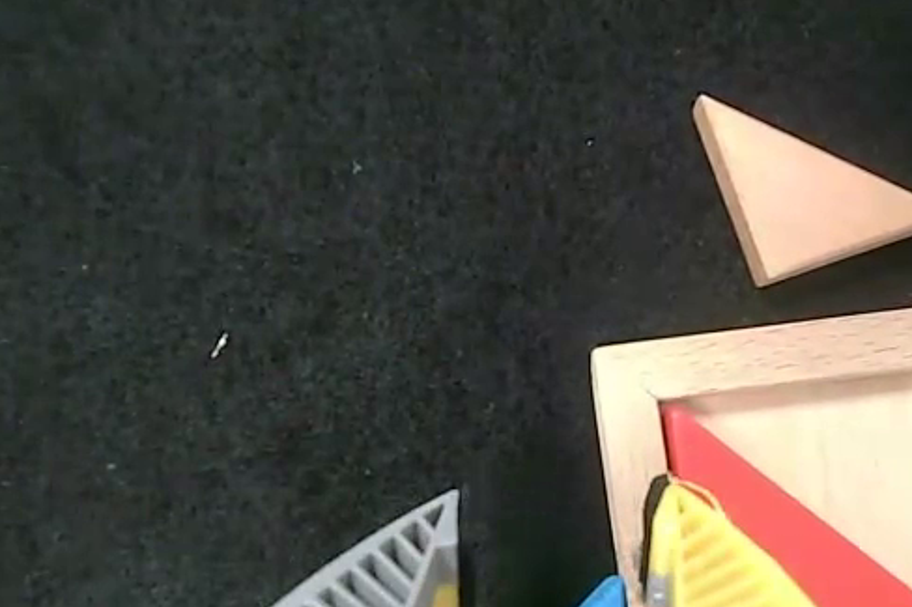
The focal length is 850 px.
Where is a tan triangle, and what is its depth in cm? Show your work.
Location: (806, 211)
Edges: (767, 282), (827, 154)
Apparent size = sqrt((827 - 767)^2 + (282 - 154)^2) = 141 px
Real size: about 2.5 cm
Distance from the camera = focal length * real size / apparent size = 850 * 2.5 / 141 = 15.1 cm
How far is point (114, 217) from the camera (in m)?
0.154
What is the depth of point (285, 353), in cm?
15.0
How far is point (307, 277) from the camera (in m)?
0.152
